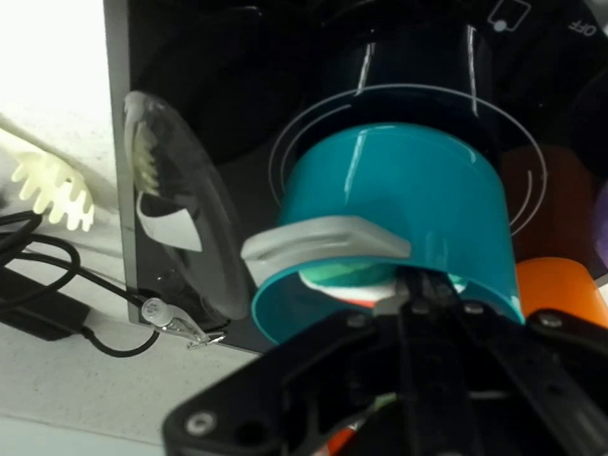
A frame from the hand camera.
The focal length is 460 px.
<question>From the camera, how far is the surface at (267, 25), in inches?</question>
<answer>7</answer>
<question>Point to the pasta fork, then give the depth in inches. If something is missing from the image, reply "not visible".</question>
<answer>(55, 177), 11 inches</answer>
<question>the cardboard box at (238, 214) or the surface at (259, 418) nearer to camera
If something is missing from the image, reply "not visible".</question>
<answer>not visible</answer>
<question>How far does the camera sit from the surface at (164, 372), in inches?</question>
<answer>20</answer>
<question>Point to the blue pot. If something is missing from the image, reply "not visible".</question>
<answer>(399, 183)</answer>
